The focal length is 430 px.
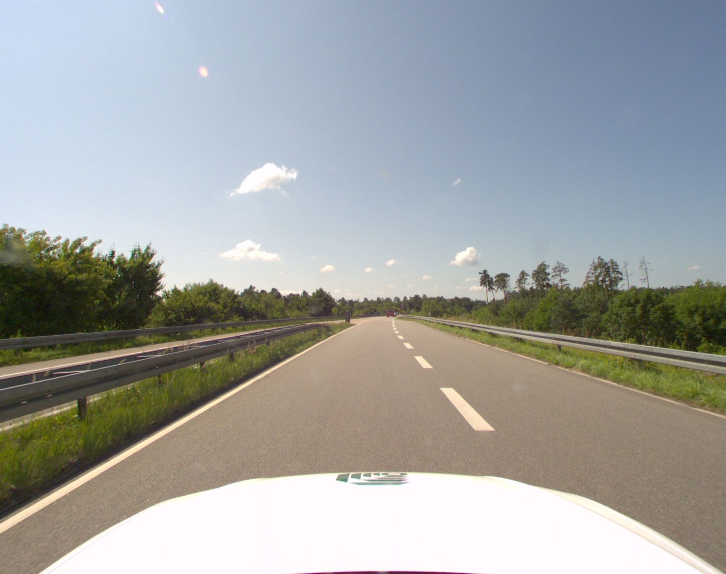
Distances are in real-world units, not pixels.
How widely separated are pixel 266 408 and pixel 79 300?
17.9 m

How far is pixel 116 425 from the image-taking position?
513cm

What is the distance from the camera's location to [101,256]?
976 inches

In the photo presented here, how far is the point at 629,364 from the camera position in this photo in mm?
9445

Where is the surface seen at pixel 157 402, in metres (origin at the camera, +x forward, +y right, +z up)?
(6.26, -2.99, -1.67)

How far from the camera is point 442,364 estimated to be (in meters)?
12.1

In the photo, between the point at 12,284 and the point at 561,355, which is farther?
the point at 12,284

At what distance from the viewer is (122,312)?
940 inches

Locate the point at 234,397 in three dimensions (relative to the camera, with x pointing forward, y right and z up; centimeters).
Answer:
(766, -228, -195)

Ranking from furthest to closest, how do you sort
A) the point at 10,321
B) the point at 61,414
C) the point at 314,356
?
the point at 10,321 > the point at 314,356 > the point at 61,414

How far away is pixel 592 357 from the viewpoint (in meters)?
12.7

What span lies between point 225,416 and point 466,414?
3482 mm

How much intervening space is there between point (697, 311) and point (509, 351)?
3588cm

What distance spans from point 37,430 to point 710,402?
9.16 m

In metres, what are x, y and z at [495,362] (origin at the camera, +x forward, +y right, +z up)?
(12.46, 3.83, -2.18)

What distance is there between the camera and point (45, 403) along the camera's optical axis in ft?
14.7

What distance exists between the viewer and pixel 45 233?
1930 centimetres

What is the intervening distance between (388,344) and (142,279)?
1544cm

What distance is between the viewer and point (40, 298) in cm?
1784

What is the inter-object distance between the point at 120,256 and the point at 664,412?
27.5 m

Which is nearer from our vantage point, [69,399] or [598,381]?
[69,399]

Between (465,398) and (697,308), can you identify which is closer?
(465,398)

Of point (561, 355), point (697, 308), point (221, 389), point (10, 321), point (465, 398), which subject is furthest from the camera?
point (697, 308)
